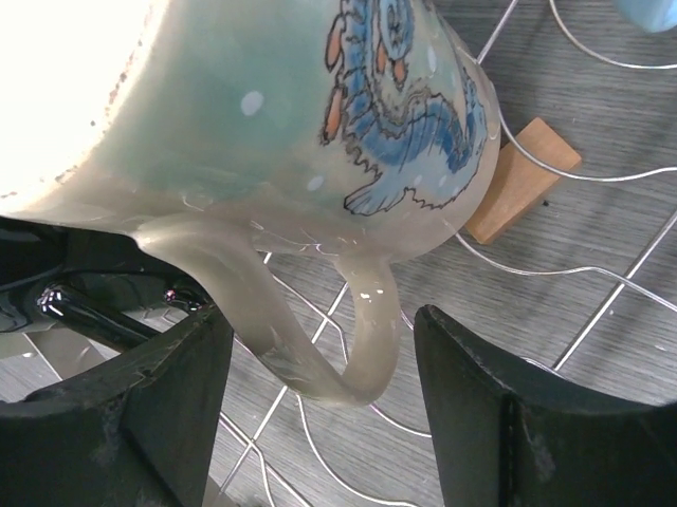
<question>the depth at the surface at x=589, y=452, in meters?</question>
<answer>0.051m</answer>
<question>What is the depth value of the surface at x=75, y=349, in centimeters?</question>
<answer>26.5cm</answer>
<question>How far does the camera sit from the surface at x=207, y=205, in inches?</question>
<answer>2.9in</answer>
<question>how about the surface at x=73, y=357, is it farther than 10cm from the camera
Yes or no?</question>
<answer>Yes</answer>
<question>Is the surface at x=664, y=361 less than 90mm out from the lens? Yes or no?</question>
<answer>No</answer>
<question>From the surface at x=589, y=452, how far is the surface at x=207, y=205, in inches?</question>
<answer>2.5in</answer>
